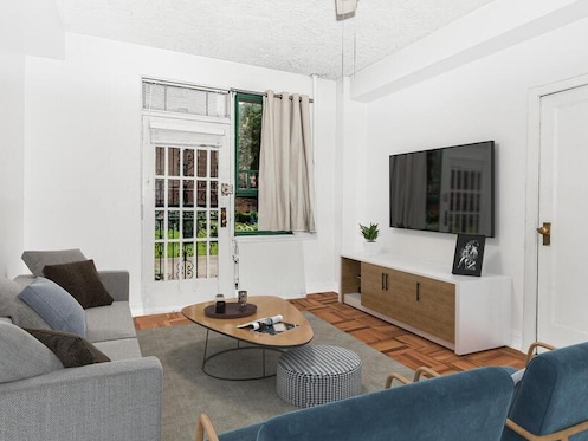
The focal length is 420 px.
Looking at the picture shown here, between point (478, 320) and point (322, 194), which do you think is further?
point (322, 194)

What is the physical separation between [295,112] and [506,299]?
3.02 meters

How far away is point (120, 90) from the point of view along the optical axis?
4183mm

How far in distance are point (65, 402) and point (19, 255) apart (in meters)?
2.88

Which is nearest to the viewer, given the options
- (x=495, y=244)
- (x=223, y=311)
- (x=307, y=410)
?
(x=307, y=410)

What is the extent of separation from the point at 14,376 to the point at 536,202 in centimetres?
341

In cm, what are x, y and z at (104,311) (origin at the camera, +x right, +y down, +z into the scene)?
(-135, 65, 301)

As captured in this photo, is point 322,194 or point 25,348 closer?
point 25,348

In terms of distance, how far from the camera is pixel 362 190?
5.42 m

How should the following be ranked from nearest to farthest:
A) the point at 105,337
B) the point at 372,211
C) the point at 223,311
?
the point at 105,337, the point at 223,311, the point at 372,211

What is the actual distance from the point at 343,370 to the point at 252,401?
0.58 m

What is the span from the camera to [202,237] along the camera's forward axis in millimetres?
4695

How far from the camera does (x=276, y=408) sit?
8.00 feet

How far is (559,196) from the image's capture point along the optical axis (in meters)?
3.07

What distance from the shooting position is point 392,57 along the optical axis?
4.38 meters

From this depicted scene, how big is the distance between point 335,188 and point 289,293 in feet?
4.76

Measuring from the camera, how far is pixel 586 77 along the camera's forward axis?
112 inches

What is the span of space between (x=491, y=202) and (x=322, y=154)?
7.54 ft

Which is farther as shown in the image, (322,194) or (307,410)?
(322,194)

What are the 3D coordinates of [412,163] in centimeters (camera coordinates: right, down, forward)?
(125, -60, 435)

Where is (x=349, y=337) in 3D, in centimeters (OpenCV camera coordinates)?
(49, 103, 371)

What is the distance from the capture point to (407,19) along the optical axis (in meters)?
3.54

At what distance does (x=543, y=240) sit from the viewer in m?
3.19
